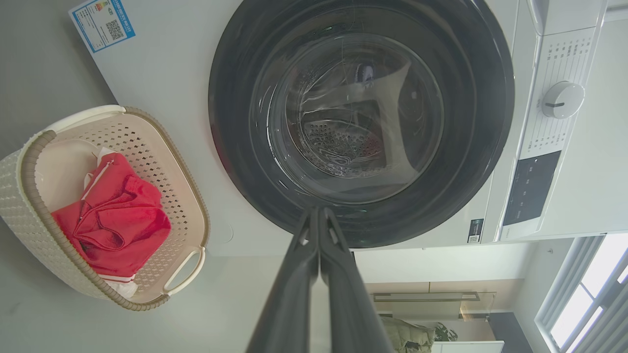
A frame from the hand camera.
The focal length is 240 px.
**between the surface at [196, 224] and the surface at [387, 208] which is further from camera**
The surface at [387, 208].

**Who's farther from the camera here, the surface at [237, 55] or the washing machine door at [360, 118]?**
The washing machine door at [360, 118].

**Any idea how far the surface at [387, 208] is from the surface at [63, 55]? Use cm. No need to be exact.**
56 cm.

**What is the depth value of the surface at [143, 280]? Use cm. No need to be exact.**
34 cm.

**How far is it from the surface at [237, 55] over to the washing machine door at [360, 118]? Use cm. No need to be exact.**
20 cm.

**Using depth, how far is the surface at [300, 90] from the surface at [196, 224]? Use cm. No need to be exact.**
26 cm.

**Less than 29 cm between the lens and the surface at [300, 90]? (yes/no)**
No.

